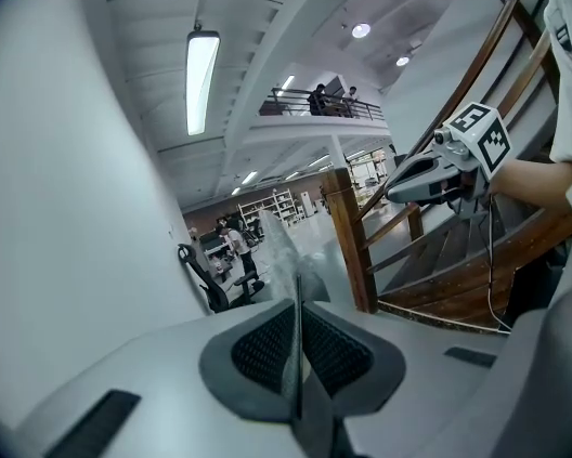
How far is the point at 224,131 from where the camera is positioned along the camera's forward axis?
90.05 inches

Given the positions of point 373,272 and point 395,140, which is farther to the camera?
point 395,140

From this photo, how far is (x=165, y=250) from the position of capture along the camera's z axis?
1.066 meters

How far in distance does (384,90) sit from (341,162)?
4.929m

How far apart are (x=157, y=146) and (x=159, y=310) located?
7.698ft

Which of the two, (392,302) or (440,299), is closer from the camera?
(440,299)

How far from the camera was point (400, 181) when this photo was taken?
207mm

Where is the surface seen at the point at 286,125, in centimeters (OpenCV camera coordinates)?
(-1.0, -201.9, 283.7)

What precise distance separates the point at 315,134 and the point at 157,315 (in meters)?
3.781

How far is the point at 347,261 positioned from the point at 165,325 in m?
1.236

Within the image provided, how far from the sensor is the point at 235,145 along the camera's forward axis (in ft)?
8.165

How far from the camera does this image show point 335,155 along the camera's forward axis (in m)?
3.646

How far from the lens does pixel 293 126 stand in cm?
291.6

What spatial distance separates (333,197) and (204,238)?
16.288 ft

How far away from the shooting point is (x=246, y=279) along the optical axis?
1.538 meters

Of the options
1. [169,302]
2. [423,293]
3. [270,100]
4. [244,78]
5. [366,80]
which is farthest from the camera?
[366,80]

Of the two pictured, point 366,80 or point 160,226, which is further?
point 366,80

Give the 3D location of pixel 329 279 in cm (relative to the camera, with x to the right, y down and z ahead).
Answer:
(60.2, 71.2, 216.3)

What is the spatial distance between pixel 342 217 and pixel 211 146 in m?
2.416

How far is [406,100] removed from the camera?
1318 mm

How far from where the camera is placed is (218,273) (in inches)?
75.15

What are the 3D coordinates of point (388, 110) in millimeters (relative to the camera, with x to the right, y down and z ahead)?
(1308, -1533, 1591)

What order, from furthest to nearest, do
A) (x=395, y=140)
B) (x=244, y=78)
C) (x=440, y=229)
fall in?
(x=395, y=140)
(x=244, y=78)
(x=440, y=229)
